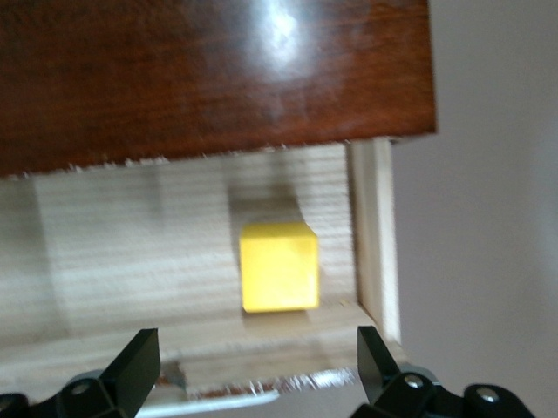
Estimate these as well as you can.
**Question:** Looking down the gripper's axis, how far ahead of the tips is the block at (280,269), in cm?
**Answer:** about 5.1 cm

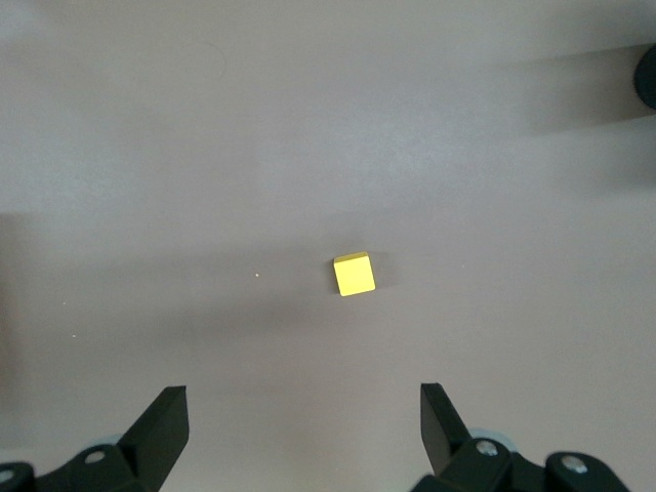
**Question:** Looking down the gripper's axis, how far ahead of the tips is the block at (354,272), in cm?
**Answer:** about 39.4 cm

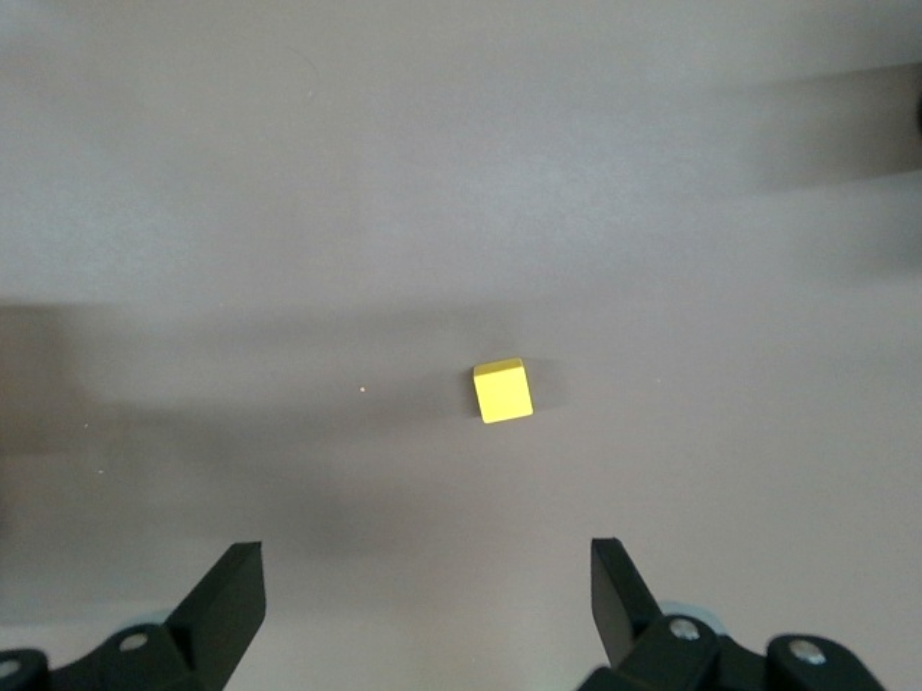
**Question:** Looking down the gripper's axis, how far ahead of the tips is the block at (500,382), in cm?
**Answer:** about 38.0 cm

